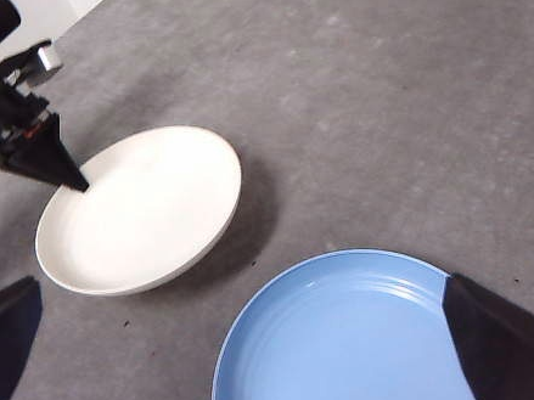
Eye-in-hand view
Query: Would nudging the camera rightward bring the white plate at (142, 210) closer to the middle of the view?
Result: no
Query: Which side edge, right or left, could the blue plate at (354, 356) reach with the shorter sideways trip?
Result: right
